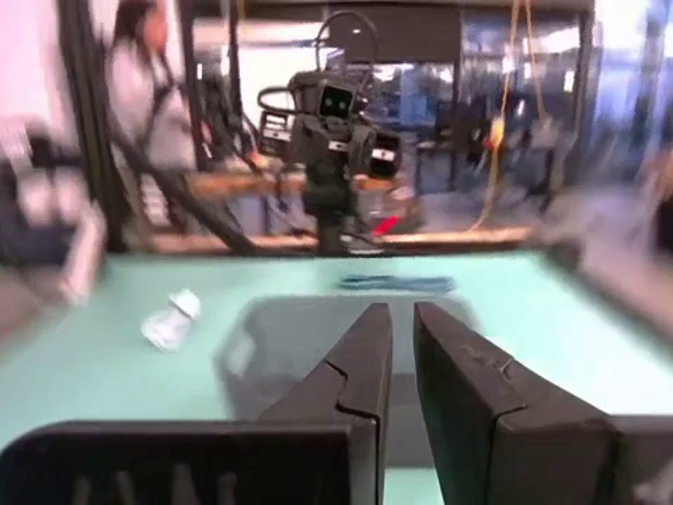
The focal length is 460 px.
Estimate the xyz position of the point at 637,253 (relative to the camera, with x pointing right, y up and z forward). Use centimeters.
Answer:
(221.5, -0.5, 319.1)

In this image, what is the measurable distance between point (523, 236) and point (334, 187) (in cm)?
36.0

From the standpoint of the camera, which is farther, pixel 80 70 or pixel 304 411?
pixel 80 70

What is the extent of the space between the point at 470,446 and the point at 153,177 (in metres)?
0.748

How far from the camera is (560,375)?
0.420m

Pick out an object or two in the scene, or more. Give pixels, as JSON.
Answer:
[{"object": "person", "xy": [147, 84]}]

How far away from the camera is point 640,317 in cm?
50.8

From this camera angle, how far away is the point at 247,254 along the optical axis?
0.766m

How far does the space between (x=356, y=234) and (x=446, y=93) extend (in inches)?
129.85

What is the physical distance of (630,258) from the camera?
306.8cm

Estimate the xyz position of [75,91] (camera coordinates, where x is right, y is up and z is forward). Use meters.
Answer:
(-0.379, 0.234, 0.682)

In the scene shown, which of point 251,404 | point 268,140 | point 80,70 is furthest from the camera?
point 80,70

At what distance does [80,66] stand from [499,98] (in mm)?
3583

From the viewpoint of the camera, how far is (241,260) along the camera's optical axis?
772 millimetres

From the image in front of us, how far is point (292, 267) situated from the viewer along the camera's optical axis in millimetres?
726

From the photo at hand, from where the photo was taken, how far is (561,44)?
3.482 m

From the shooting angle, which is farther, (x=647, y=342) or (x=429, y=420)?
(x=647, y=342)

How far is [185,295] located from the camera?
0.640m
